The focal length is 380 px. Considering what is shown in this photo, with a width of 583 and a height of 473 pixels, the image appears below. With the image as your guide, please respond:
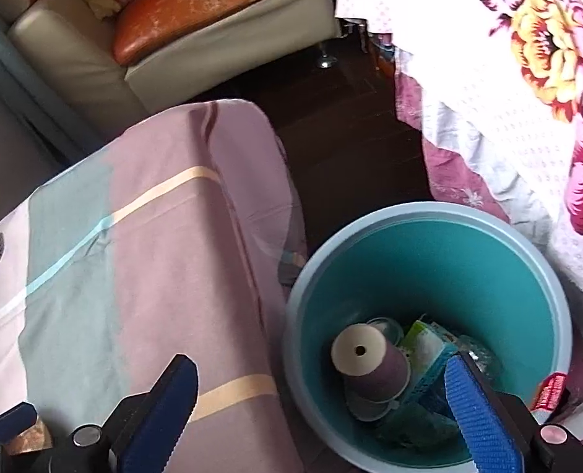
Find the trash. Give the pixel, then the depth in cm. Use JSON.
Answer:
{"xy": [372, 363], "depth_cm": 32.7}

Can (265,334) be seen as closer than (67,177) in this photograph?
Yes

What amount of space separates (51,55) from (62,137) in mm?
267

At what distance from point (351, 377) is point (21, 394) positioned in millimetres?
339

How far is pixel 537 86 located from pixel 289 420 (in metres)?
0.344

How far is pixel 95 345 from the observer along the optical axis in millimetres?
288

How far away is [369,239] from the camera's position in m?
0.342

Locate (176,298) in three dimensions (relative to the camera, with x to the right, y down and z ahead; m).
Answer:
(-0.090, 0.047, 0.284)

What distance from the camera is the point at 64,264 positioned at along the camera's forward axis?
0.355 meters

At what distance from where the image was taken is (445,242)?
341 mm

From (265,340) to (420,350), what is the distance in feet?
0.630

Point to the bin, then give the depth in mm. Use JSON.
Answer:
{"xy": [427, 258], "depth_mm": 366}

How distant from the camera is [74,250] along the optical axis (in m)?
0.358

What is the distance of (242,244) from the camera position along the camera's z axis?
0.341 m

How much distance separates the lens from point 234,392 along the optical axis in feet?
0.766

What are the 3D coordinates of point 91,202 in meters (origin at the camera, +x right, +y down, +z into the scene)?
(-0.226, -0.041, 0.386)

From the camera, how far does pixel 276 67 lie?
1.242 meters

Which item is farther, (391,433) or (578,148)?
(391,433)
